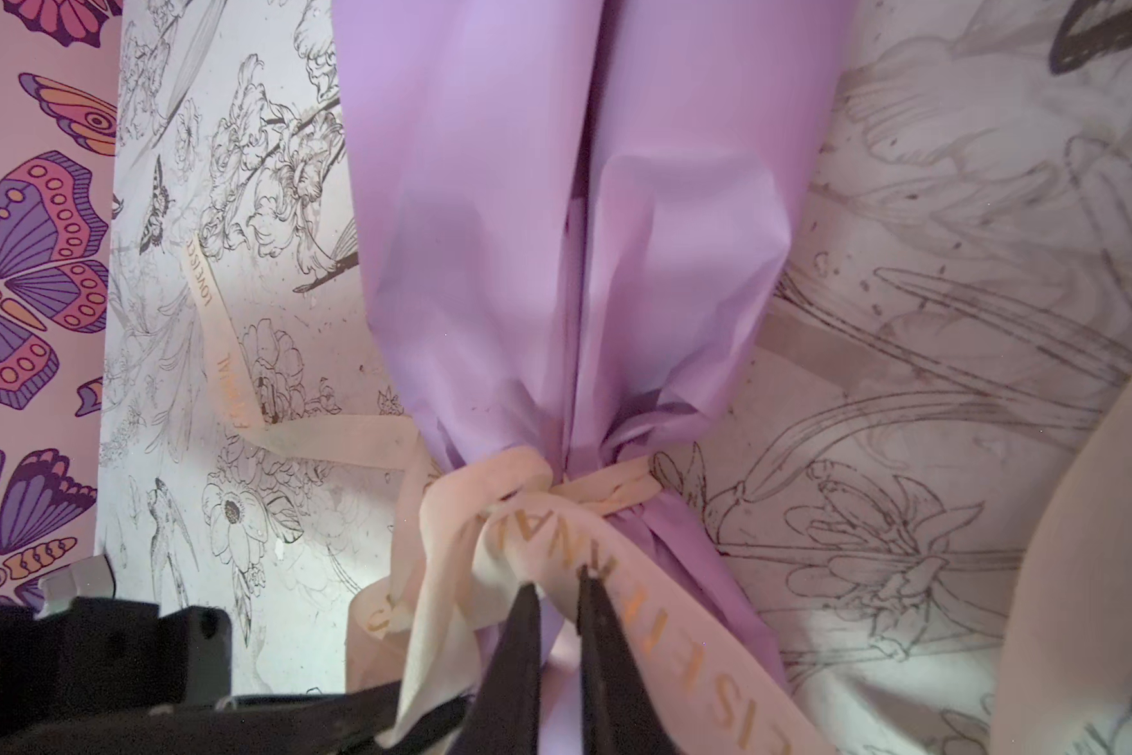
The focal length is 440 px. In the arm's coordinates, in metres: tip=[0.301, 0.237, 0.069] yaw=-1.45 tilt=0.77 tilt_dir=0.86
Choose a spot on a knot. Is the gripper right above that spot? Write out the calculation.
Knot: at (519, 498)
Where the gripper would land: (648, 535)
Offset right in the image ≈ -0.004 m
Offset up in the image ≈ 0.022 m
Image right, in the arm's axes = (cos(yaw), sin(yaw)) = (cos(-1.45), sin(-1.45)) = (0.121, -0.993)
Image up, in the arm's axes = (-sin(yaw), cos(yaw)) = (0.993, 0.121)
Move = offset right * image right + offset up * image up = -0.004 * (0.121, -0.993) + 0.022 * (0.993, 0.121) = (0.021, 0.007) m
New position = tip + move = (0.301, 0.237) + (0.021, 0.007) = (0.322, 0.244) m
Length of the move = sqrt(0.021^2 + 0.007^2) = 0.022 m
Lined up (within 0.02 m)? 0.022 >= 0.02, so no
